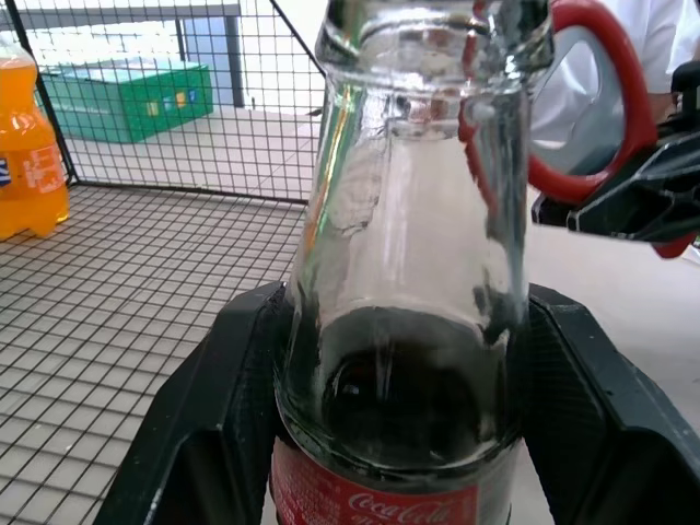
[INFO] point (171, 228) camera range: 35.2 centimetres
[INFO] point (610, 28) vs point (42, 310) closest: point (610, 28)
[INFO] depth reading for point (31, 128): 29.8 centimetres
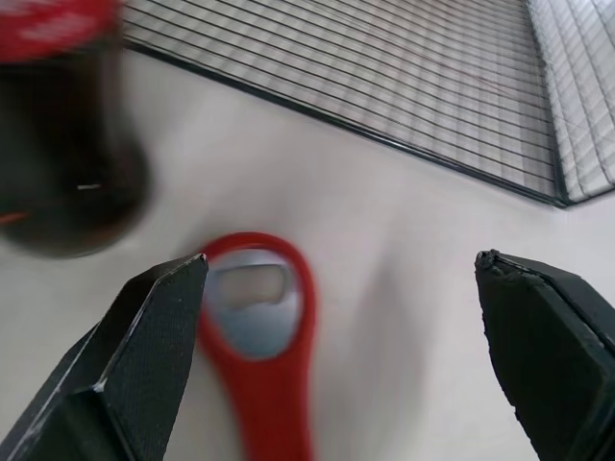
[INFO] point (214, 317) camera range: 12.6 centimetres
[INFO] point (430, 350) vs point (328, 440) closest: point (328, 440)
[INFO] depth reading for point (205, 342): 12.1 centimetres
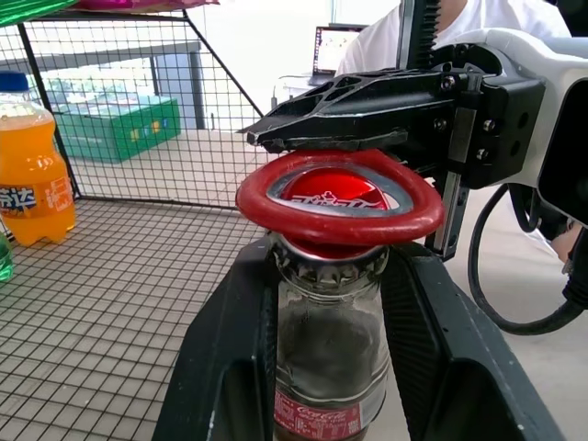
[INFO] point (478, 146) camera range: 11.7 centimetres
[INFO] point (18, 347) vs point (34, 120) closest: point (18, 347)
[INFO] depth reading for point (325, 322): 8.8 centimetres
